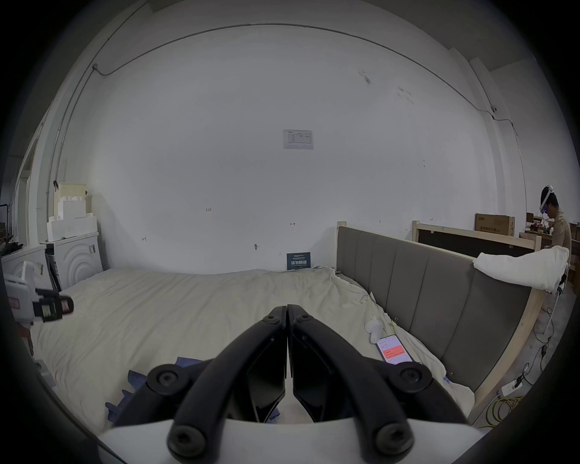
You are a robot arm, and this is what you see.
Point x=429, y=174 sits 131.5cm from the camera.
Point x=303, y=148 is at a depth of 117.3cm.
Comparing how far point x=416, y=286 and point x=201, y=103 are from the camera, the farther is point x=201, y=103.
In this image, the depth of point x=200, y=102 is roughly 101.5cm.
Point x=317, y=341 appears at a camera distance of 6.6cm.
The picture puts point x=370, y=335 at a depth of 47.0cm.
